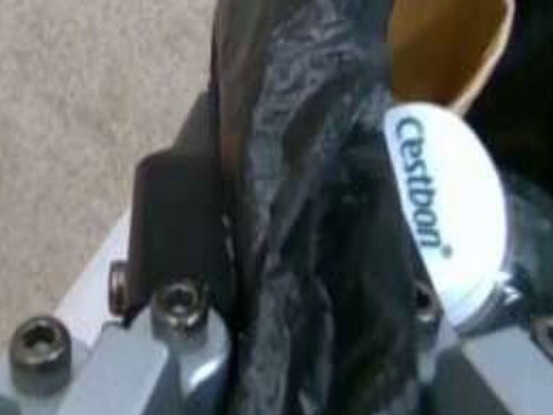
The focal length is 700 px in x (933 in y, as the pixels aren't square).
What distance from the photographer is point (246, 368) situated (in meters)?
0.086

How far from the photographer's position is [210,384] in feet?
0.287

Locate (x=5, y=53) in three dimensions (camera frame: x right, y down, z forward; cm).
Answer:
(-22.0, -9.3, 54.0)

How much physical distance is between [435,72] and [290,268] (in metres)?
0.107

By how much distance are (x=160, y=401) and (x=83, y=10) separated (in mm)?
588

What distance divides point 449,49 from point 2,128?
1.410ft

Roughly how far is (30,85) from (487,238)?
0.484m

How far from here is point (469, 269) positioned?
14.2 cm

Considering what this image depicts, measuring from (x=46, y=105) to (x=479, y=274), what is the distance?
48.5cm

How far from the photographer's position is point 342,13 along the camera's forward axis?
0.316ft

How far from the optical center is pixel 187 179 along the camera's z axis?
0.341ft

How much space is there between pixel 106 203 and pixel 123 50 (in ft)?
0.414

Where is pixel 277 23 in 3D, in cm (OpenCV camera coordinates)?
(0.0, -1.9, 9.8)

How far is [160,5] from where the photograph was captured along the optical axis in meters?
0.715

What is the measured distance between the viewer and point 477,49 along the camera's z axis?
171 mm

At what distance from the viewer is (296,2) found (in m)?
0.096

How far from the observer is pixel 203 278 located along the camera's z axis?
9.4 centimetres

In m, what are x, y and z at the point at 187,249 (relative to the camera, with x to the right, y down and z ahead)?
(-0.013, 0.004, 0.098)
